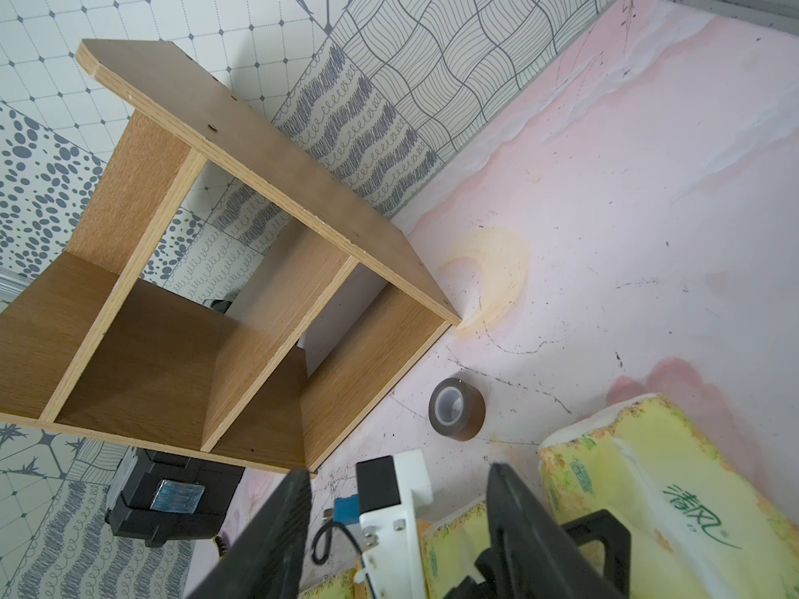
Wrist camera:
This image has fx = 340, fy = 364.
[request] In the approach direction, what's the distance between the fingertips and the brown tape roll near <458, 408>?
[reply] 0.198 meters.
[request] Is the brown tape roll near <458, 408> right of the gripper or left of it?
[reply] Right.
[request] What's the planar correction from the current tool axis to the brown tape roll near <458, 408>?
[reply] 0.063 meters to the right, then 0.166 meters down.
